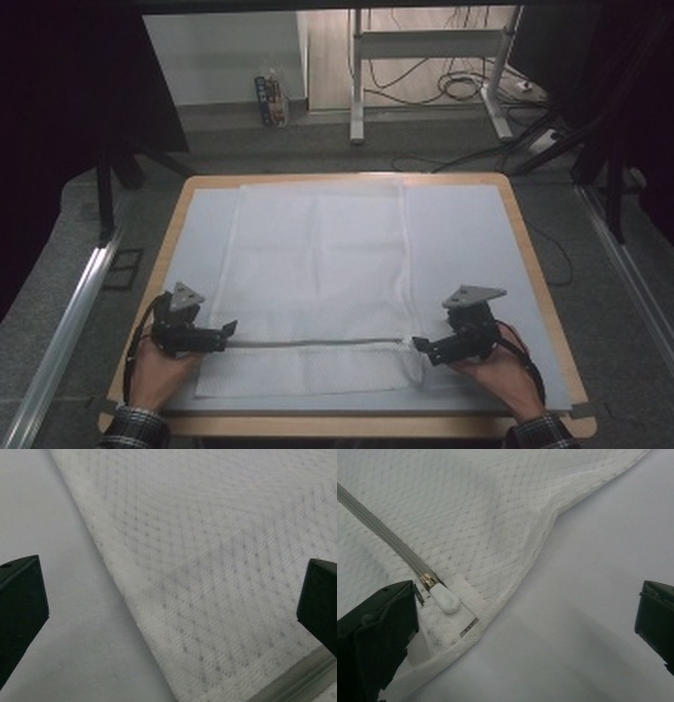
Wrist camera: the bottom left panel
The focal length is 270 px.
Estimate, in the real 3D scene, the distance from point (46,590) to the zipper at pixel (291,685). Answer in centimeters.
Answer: about 12.3 cm
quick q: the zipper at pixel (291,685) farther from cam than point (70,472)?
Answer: no
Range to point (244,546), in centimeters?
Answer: about 13.9 cm
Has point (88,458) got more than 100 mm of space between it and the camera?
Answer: yes
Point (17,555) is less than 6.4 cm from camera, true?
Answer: no
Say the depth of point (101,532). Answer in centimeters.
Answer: about 14.4 cm
